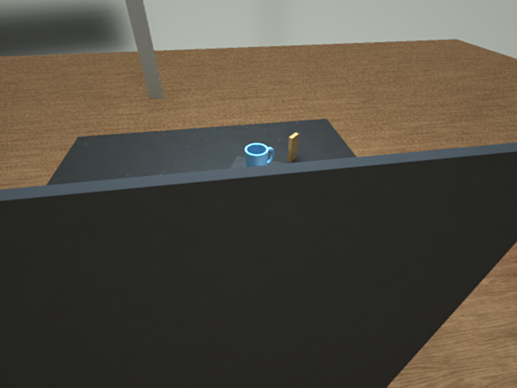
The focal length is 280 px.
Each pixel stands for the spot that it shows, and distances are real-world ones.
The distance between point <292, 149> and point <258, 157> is 16 cm.
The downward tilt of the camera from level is 40 degrees.
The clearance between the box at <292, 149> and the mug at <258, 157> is 6 cm.
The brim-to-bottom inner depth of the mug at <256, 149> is 9 cm.
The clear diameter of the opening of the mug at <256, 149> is 6 cm.
